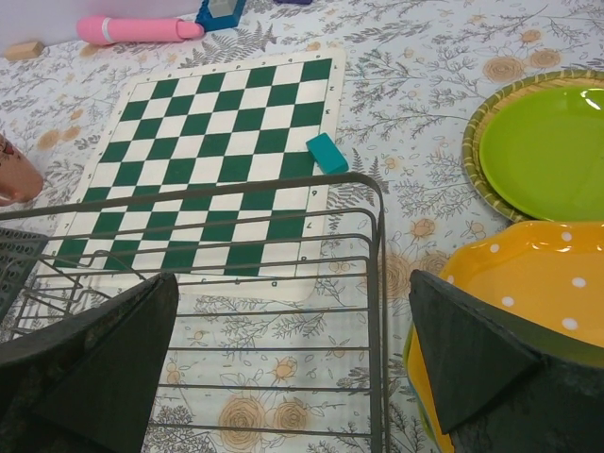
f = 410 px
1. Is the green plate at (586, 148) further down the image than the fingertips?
no
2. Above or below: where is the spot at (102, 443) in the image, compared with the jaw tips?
below
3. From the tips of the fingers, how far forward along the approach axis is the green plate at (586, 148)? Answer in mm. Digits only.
191
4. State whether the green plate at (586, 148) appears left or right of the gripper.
right
